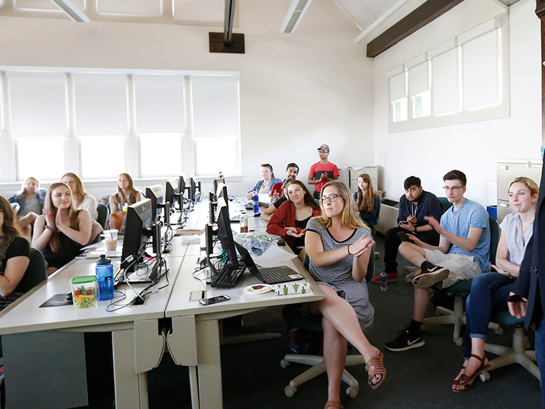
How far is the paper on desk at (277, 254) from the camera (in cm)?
285.4
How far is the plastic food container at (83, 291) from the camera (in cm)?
198.6
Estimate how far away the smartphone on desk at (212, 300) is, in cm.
202.1
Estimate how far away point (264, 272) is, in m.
2.336
